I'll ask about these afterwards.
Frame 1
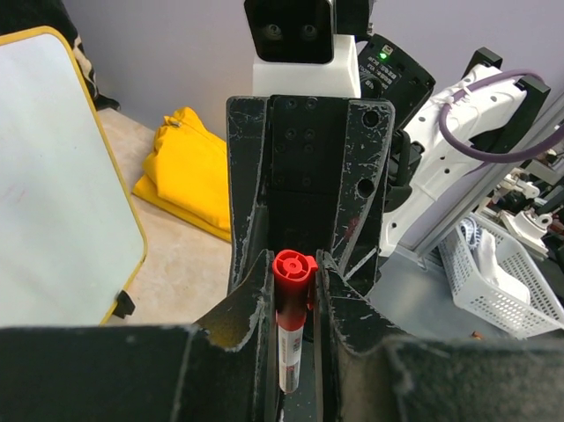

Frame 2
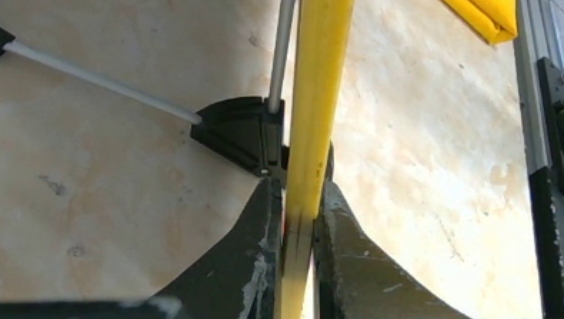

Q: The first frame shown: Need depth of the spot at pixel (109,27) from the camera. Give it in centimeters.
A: Seen from the camera, the spot at pixel (109,27) lies at a depth of 75.9 cm.
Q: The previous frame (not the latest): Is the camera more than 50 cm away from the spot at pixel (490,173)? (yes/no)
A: Yes.
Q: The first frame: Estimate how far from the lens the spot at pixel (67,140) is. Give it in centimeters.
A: The distance between the camera and the spot at pixel (67,140) comes out to 36.8 cm.
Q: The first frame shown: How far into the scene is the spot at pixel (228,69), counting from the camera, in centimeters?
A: The distance from the camera to the spot at pixel (228,69) is 76.2 cm.
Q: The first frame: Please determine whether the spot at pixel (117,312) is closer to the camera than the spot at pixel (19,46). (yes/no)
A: No.
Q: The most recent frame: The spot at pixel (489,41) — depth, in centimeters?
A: The camera is separated from the spot at pixel (489,41) by 59.2 cm.
